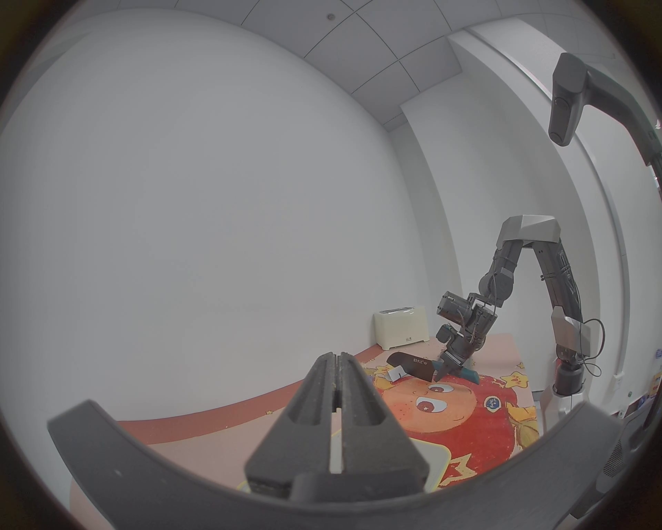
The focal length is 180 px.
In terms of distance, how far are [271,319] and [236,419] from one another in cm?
28.1

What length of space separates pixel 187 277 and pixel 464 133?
2.013m

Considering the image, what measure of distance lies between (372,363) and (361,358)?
66mm

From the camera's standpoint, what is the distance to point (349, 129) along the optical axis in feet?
3.638

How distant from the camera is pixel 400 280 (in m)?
1.116

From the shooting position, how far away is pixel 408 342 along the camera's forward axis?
2.353 feet

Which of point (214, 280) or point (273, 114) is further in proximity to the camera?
point (273, 114)

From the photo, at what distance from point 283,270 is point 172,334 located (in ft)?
1.174

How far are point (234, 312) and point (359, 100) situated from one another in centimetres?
217.3

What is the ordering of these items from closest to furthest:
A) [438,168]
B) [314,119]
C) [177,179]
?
[177,179], [314,119], [438,168]

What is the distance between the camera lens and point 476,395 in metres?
0.269

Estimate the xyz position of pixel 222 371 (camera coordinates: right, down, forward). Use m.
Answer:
(-0.277, 0.268, 0.369)

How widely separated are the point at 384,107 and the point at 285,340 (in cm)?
230.1

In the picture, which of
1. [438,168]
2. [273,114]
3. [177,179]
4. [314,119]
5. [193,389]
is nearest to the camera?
[193,389]

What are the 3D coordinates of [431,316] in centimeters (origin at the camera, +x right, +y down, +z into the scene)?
(88.1, 45.9, 145.6)

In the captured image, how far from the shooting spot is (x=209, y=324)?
381 millimetres

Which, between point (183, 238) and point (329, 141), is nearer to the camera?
point (183, 238)

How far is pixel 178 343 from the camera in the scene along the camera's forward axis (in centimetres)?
31.8

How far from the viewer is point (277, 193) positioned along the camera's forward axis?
60.1 cm

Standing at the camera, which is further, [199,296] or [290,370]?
[290,370]

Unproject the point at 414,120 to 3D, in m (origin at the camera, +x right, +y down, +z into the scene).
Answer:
(0.818, -1.444, 1.390)

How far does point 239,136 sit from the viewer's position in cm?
52.5

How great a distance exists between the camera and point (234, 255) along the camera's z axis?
46.5 centimetres
